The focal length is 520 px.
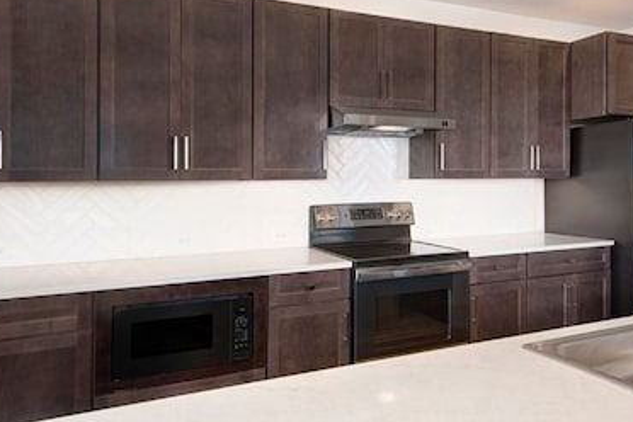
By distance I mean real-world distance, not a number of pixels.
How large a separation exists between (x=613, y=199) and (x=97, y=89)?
3214 mm

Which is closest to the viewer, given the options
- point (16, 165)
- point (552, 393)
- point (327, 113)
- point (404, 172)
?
point (552, 393)

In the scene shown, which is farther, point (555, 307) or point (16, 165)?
point (555, 307)

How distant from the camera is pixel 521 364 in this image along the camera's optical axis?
47.4 inches

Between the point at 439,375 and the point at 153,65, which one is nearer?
the point at 439,375

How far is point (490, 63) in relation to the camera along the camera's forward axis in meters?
3.47

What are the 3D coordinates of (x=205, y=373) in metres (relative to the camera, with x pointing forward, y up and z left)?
(2.45, -0.76, 0.52)

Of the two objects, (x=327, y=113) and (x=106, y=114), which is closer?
(x=106, y=114)

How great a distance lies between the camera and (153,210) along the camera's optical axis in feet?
9.52

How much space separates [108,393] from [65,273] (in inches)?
23.6

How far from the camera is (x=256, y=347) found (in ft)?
8.30

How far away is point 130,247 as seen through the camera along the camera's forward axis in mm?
2847

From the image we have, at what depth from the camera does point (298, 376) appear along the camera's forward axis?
1174 mm

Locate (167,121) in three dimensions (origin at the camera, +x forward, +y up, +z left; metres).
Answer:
(2.64, 0.45, 0.75)

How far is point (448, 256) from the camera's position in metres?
2.95

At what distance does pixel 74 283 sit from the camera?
223 cm

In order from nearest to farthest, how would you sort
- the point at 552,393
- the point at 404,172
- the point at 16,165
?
the point at 552,393 → the point at 16,165 → the point at 404,172

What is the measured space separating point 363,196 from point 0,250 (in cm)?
207

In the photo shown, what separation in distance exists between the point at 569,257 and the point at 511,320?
61 cm

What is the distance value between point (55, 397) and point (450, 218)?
2710mm

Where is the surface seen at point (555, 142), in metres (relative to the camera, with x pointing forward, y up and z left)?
(3.69, 0.49, -1.71)

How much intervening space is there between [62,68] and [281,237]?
1.49 m

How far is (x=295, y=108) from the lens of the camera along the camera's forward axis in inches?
115
